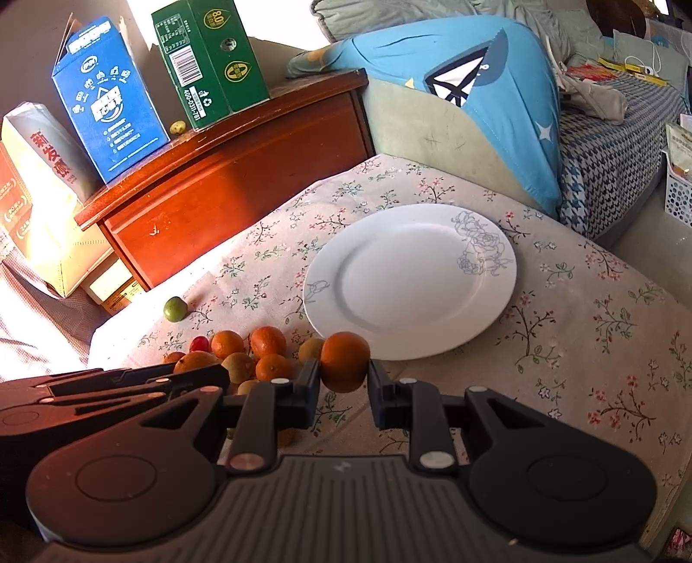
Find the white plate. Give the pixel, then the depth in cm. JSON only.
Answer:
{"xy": [411, 282], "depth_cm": 29.5}

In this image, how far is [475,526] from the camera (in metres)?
0.038

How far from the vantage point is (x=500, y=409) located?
7.6 cm

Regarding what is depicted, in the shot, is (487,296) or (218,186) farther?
(218,186)

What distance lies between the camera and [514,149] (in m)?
0.284

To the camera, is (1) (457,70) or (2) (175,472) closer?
(2) (175,472)

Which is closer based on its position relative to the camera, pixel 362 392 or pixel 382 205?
pixel 362 392

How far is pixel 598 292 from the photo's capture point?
8.49 inches

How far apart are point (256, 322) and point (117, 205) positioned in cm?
27.0

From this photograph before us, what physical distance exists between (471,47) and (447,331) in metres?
0.293

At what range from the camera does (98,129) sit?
0.357m

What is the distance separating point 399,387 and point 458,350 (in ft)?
0.507

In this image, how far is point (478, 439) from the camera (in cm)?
7.0

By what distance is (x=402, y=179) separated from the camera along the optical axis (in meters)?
0.435

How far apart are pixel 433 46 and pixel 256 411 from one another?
40.0 centimetres

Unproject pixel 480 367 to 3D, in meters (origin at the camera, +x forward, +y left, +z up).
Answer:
(0.219, -0.104, -0.056)

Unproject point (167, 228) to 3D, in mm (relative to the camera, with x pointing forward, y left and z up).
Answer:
(427, 260, 95)

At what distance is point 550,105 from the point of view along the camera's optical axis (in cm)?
23.7
